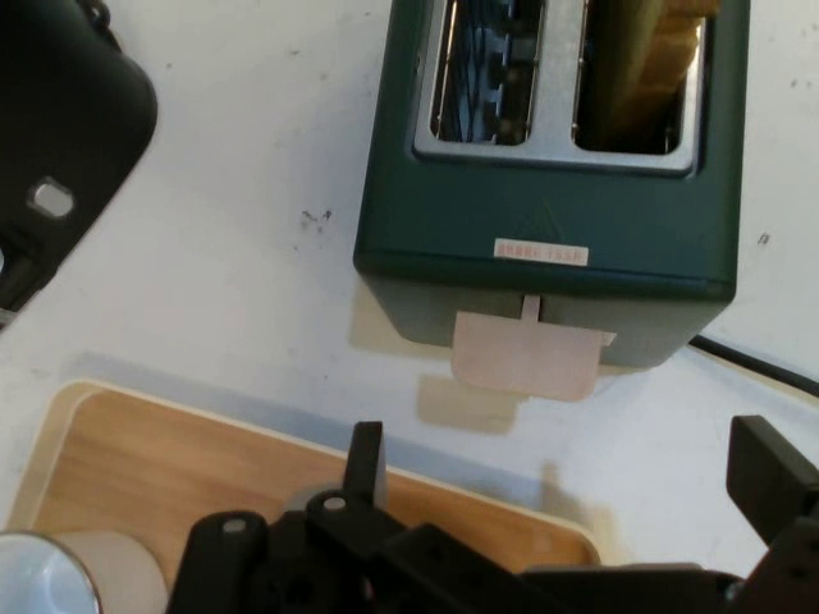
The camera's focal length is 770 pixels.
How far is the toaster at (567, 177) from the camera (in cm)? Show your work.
Physical size ≈ 12.4 cm
Edge pixels: (368, 167), (740, 186)
Size in the image = √((740 − 368)² + (186 − 167)²) = 372 px
Distance from the camera = focal length × physical size / size in the image = 770 × 12.4 / 372 = 25.7 cm
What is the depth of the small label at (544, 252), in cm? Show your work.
Physical size ≈ 3.1 cm
Edge pixels: (494, 247), (588, 257)
Size in the image = √((588 − 494)² + (257 − 247)²) = 95 px
Distance from the camera = focal length × physical size / size in the image = 770 × 3.1 / 95 = 25.1 cm
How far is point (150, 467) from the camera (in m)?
0.419
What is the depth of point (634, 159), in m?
0.257
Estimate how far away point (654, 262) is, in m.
0.249
